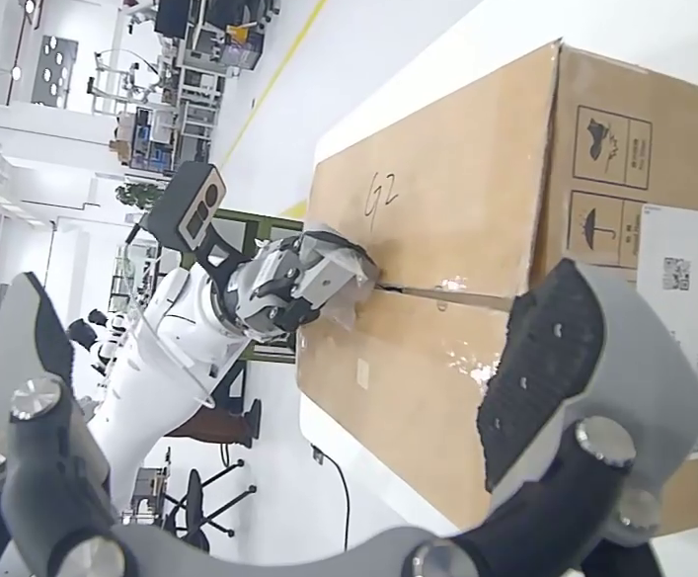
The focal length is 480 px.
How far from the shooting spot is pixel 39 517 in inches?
2.51

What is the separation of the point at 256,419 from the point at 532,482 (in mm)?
3686

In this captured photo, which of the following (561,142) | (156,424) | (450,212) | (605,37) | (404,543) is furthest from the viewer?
(156,424)

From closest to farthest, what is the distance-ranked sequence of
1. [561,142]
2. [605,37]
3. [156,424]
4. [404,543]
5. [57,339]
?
[404,543], [57,339], [561,142], [605,37], [156,424]

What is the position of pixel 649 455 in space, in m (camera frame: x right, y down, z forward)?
(0.046, 0.026, 0.077)

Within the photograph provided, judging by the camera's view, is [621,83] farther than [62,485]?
Yes

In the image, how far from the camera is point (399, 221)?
0.341 meters

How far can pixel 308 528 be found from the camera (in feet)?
8.210

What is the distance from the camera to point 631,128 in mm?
240

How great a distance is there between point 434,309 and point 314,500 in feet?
8.063

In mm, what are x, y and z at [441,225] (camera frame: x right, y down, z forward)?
(54, -38, 293)

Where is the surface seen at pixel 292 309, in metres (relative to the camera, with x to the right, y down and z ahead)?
(-0.043, 0.016, 0.342)

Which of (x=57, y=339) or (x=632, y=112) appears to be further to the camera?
(x=632, y=112)

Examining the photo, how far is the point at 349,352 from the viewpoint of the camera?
15.57 inches

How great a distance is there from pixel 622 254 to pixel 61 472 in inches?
9.96

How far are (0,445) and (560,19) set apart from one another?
0.500 meters

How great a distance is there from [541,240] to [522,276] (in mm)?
19

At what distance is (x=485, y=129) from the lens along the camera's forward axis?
263 mm

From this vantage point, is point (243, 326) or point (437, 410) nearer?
point (437, 410)

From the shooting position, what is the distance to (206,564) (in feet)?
0.204

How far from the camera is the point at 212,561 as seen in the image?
0.063 metres

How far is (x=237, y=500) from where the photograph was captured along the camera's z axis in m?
3.474

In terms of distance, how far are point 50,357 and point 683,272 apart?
29.0 centimetres
